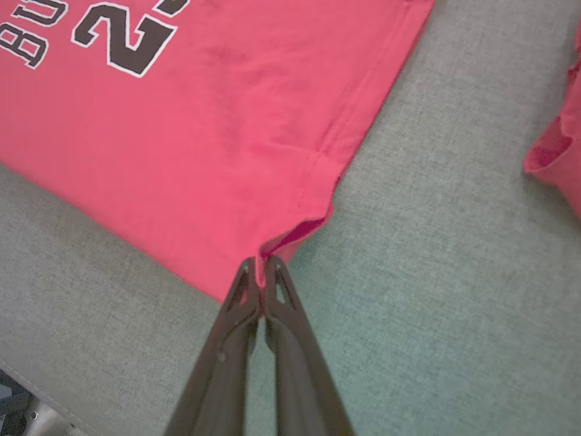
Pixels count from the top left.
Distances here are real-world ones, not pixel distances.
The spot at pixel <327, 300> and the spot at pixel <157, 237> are 9 cm apart.
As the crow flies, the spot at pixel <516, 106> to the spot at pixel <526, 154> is 3 cm.
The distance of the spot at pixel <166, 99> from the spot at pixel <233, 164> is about 6 cm.
